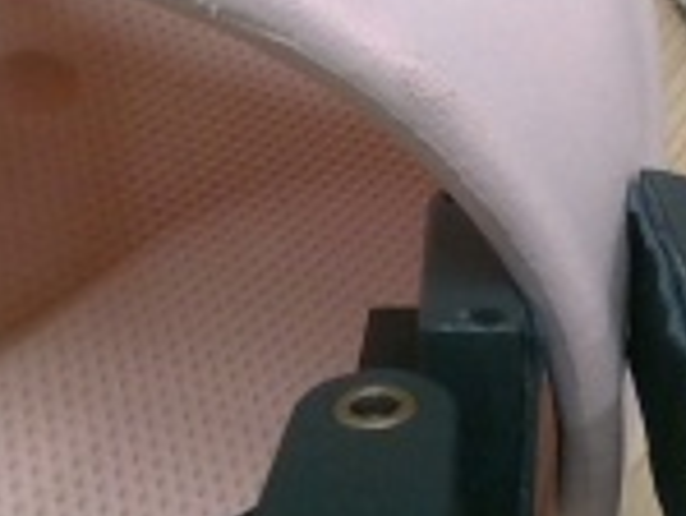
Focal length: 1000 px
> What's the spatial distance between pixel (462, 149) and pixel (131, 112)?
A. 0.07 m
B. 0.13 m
A
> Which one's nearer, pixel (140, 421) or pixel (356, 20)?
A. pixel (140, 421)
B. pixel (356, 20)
B
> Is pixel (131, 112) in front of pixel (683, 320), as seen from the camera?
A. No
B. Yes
A
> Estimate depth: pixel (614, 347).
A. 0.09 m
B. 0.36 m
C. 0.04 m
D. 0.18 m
A
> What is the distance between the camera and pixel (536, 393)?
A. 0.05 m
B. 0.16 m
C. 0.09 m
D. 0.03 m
C
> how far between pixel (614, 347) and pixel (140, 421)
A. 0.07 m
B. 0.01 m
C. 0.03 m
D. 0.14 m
A
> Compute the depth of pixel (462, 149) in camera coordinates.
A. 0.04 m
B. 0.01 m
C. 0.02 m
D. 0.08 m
D
